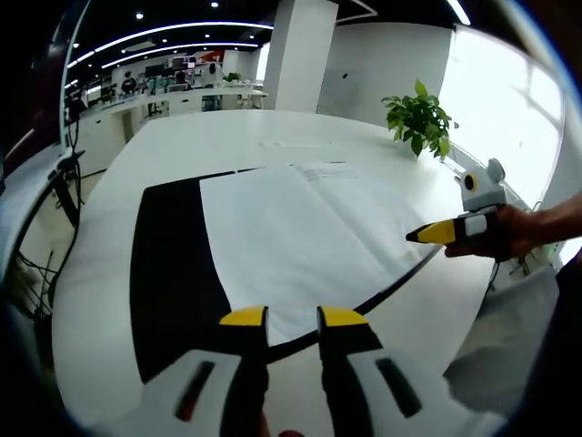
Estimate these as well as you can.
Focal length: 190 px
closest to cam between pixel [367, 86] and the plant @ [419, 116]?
The plant @ [419, 116] sits closer.
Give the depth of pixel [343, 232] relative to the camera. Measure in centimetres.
Looks like 25.9 centimetres.
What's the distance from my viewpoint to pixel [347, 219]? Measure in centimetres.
28.1 centimetres, roughly.
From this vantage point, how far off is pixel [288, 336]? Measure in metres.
Maybe 0.150 metres.
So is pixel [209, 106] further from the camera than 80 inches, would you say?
Yes.
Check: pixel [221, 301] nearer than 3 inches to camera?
No.
